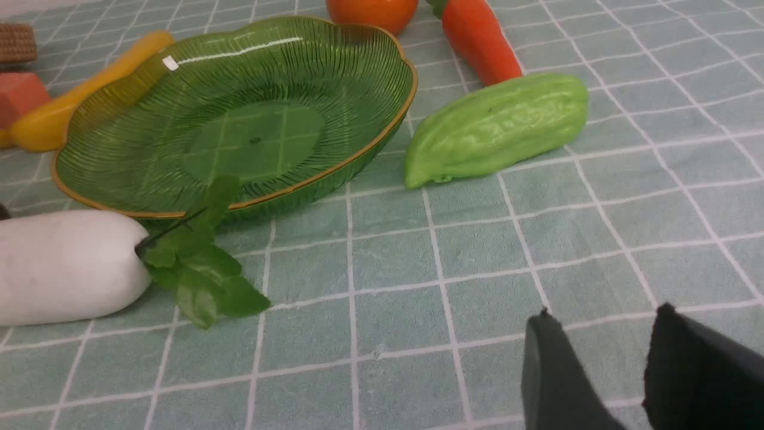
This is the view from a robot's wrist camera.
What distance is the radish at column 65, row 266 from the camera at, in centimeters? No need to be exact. 26 cm
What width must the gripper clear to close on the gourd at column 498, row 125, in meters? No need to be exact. 0.05 m
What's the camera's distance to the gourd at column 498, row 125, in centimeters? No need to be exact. 31 cm
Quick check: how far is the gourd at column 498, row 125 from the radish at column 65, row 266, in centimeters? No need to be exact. 24 cm
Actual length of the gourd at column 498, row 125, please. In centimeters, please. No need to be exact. 12 cm
